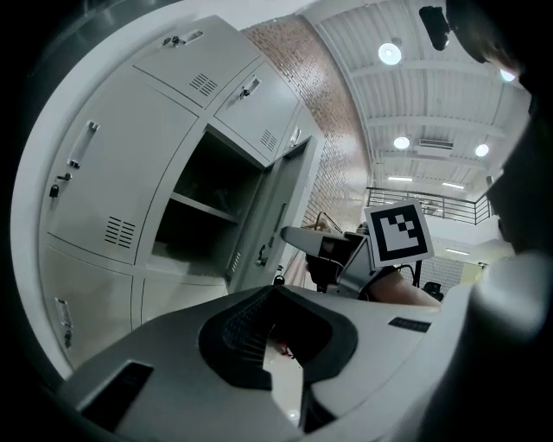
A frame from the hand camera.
1. From where this photo was taken, how far away is point (383, 162)?
4.64 m
2. In this image, is point (350, 217) over 2 m away from the camera? Reply YES or NO.
YES
3. point (391, 215) further than 0.2 m from cam
Reply YES or NO.
NO
